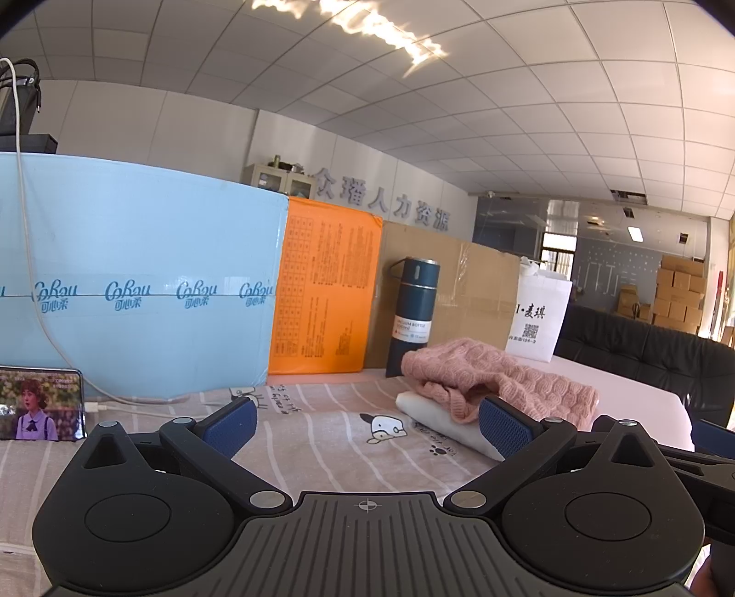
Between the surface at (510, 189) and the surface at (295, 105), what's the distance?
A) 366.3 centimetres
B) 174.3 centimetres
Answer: A) 366.3 centimetres
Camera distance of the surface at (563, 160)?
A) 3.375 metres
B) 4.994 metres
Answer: A) 3.375 metres
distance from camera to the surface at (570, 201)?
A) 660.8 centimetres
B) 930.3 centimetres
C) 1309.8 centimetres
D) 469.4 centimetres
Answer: D) 469.4 centimetres
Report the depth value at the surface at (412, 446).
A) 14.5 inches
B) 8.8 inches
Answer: A) 14.5 inches
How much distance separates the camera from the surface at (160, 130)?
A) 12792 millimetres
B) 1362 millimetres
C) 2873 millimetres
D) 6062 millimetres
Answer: C) 2873 millimetres
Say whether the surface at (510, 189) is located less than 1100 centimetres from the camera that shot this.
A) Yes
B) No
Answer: A) Yes
